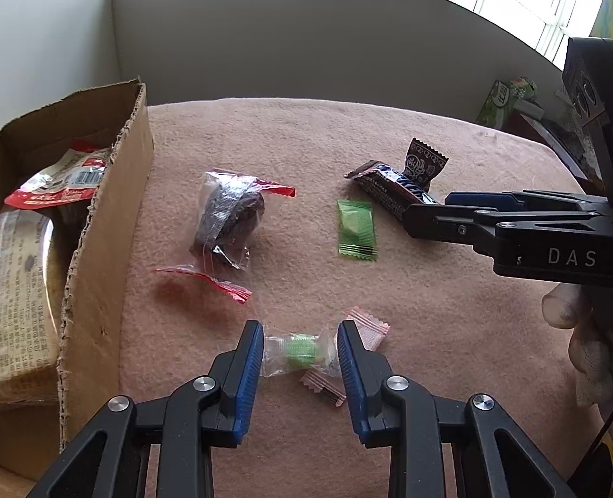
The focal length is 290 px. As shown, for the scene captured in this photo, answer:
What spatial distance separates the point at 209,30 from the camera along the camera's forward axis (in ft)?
1.635

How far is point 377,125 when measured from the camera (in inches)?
10.84

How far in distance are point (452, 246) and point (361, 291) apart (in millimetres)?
86

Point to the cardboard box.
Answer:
[109,242]

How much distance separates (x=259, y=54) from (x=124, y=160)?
24.48 inches

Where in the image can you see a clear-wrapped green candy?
(301, 349)

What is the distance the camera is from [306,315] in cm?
14.5

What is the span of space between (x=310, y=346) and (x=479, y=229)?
9.3 cm

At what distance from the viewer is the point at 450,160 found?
26.4cm

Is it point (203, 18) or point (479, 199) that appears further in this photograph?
point (203, 18)

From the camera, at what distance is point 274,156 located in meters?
0.218

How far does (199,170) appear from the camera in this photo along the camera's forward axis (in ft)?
0.645

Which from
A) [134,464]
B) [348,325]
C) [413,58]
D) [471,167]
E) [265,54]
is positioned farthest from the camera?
[413,58]

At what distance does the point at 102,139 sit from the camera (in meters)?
0.182

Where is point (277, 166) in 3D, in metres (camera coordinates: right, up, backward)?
(-0.022, 0.061, -0.211)

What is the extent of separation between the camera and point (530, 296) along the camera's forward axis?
17.5 centimetres

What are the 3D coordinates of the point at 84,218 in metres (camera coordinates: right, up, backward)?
(-0.124, 0.018, -0.128)

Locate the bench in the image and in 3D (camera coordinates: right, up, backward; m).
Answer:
(448, 318), at (0.084, -0.041, -0.155)

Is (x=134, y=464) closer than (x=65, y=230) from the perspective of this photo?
Yes
